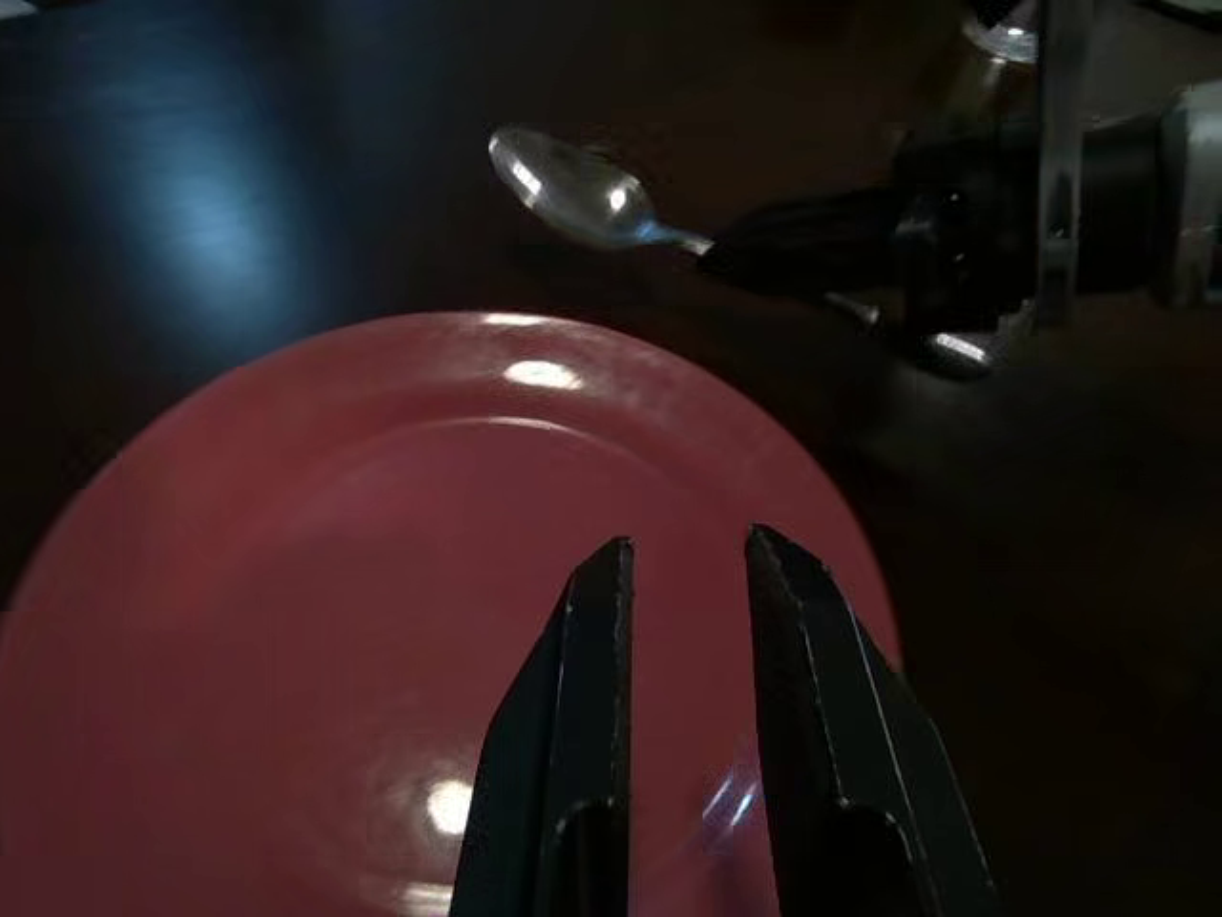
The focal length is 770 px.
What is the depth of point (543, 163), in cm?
29.3
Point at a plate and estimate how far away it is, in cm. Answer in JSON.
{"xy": [273, 625], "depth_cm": 20.3}
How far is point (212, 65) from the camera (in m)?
0.38
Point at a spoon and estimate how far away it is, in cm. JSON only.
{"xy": [579, 191], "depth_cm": 29.1}
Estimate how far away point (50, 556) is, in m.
0.19
